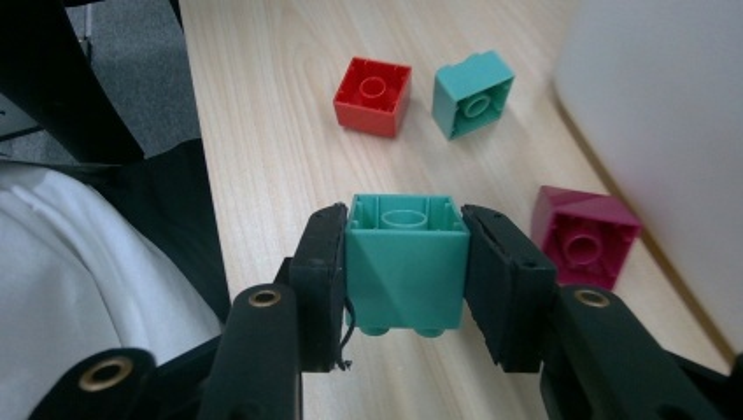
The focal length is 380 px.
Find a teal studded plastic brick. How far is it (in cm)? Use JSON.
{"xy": [474, 83], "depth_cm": 17.4}
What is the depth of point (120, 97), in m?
1.073
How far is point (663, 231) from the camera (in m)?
0.150
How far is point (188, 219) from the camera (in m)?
0.265
